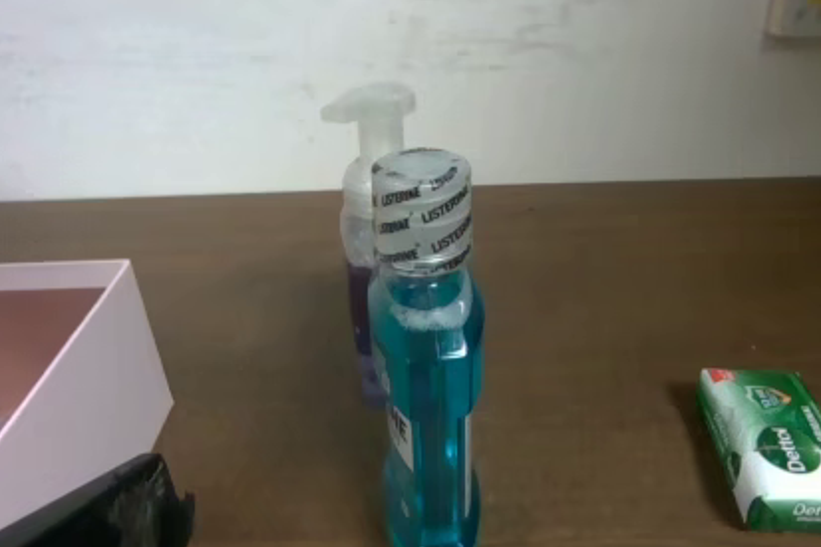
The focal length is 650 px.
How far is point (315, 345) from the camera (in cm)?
40.9
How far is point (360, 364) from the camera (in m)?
0.379
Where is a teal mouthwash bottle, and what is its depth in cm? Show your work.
Location: (424, 295)
Opposite edges: (380, 376), (479, 368)
Apparent size = sqrt((479 - 380)^2 + (376 - 368)^2) = 99 px
Physical size ≈ 3.3 cm
Depth = focal length * physical size / apparent size = 650 * 3.3 / 99 = 21.7 cm
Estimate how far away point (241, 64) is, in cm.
56.5
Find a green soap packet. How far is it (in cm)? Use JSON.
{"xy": [782, 450], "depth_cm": 29.0}
